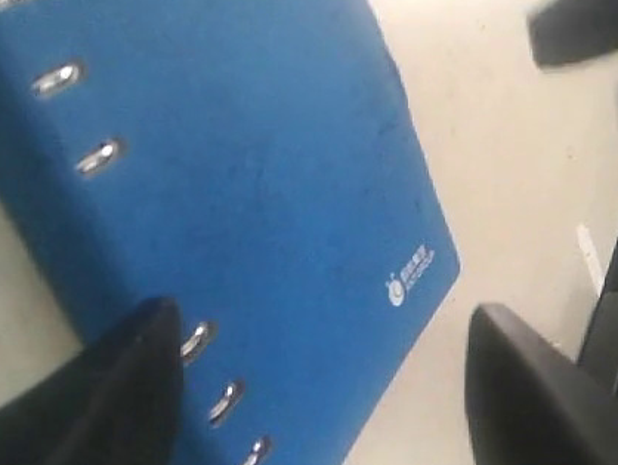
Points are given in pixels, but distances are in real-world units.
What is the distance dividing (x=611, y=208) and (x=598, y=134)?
0.052 metres

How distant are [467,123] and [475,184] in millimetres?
29

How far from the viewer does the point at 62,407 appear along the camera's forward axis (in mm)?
84

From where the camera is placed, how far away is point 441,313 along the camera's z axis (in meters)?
0.300

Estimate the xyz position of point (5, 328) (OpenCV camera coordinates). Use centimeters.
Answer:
(-6.5, 2.0, 16.3)

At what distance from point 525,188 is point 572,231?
0.229 ft

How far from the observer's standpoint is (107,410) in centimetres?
8.5

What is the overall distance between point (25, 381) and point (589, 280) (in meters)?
0.368

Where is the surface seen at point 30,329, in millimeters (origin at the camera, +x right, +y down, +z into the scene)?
(-61, 21, 167)

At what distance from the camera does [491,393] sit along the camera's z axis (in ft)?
0.365

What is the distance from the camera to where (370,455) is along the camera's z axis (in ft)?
0.840

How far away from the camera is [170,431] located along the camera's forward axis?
0.382 ft

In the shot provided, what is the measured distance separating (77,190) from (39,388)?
63mm

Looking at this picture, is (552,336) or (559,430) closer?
(559,430)

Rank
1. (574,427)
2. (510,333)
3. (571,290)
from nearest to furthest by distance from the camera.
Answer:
(574,427) → (510,333) → (571,290)

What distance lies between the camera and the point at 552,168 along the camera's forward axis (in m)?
0.408

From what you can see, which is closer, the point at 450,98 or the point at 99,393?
the point at 99,393

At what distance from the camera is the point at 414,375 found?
281 mm

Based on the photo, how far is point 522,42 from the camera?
0.387 m

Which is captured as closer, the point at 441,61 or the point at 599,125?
the point at 441,61

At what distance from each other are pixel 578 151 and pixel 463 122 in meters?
0.145

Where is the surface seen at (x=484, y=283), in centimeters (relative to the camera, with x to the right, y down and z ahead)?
(8.1, 2.4, 33.4)

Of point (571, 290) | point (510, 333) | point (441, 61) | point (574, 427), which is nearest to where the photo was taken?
point (574, 427)
